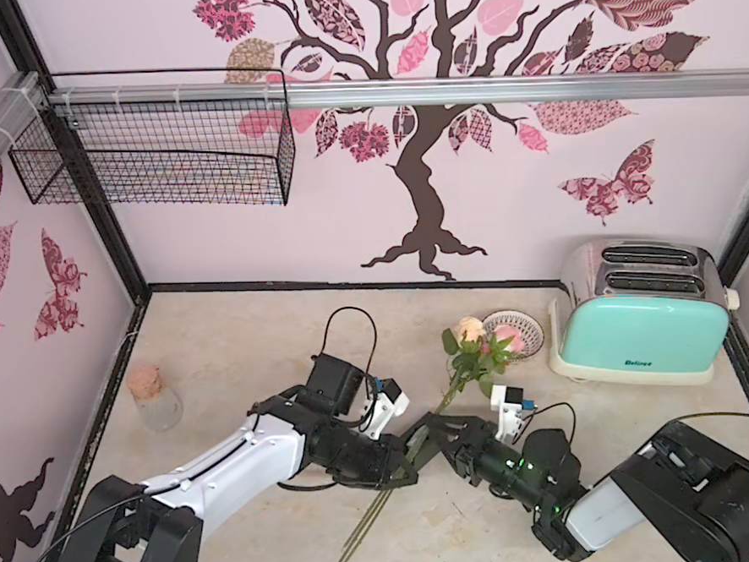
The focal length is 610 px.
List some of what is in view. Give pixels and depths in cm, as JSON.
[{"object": "mint green toaster", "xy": [627, 323], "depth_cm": 100.6}, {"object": "glass jar with cork", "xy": [160, 408], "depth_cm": 98.8}]
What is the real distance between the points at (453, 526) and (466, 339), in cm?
29.2
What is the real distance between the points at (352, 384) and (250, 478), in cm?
21.3
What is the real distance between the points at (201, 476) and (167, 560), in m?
0.087
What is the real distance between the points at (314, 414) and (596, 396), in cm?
58.9
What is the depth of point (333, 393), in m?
0.722
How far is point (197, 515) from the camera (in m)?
0.484
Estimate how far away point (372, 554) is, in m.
0.900
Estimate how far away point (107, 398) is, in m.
1.125
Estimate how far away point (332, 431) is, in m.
0.698
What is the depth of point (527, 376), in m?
1.092
